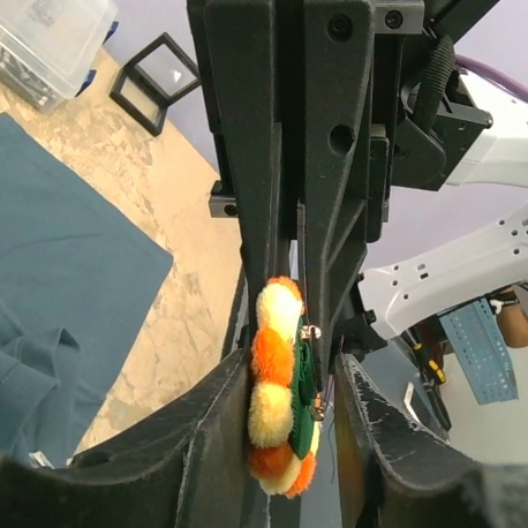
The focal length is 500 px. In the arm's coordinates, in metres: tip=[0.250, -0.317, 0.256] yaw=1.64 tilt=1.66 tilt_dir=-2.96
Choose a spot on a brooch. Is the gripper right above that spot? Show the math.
Brooch: at (277, 386)
Where the gripper would land: (294, 361)
Gap right in the picture ≈ -0.009 m
Gap up in the picture ≈ -0.017 m
Picture right, in the arm's axes = (cos(yaw), sin(yaw)) = (cos(1.64), sin(1.64)) = (-0.069, 0.998)
Picture up, in the arm's axes = (-sin(yaw), cos(yaw)) = (-0.998, -0.069)
Move = gap right × picture right + gap up × picture up = -0.009 × (-0.069, 0.998) + (-0.017) × (-0.998, -0.069) = (0.018, -0.008) m
New position = tip + move = (0.250, -0.317) + (0.018, -0.008) = (0.268, -0.325) m
Length of the move = √(0.018² + (-0.008)²) = 0.01970 m
Lined up (within 0.02 m)? 0.01970 < 0.02, so yes
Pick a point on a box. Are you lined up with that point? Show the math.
Box: at (21, 47)
Where the gripper would land: (294, 361)
Gap right in the picture ≈ -0.148 m
Gap up in the picture ≈ 0.350 m
Picture right, in the arm's axes = (cos(yaw), sin(yaw)) = (cos(1.64), sin(1.64)) = (-0.069, 0.998)
Picture up, in the arm's axes = (-sin(yaw), cos(yaw)) = (-0.998, -0.069)
Move = gap right × picture right + gap up × picture up = -0.148 × (-0.069, 0.998) + 0.350 × (-0.998, -0.069) = (-0.339, -0.172) m
New position = tip + move = (0.250, -0.317) + (-0.339, -0.172) = (-0.089, -0.489) m
Length of the move = √((-0.339)² + (-0.172)²) = 0.380 m
Lined up (within 0.02 m)? 0.380 ≥ 0.02, so no
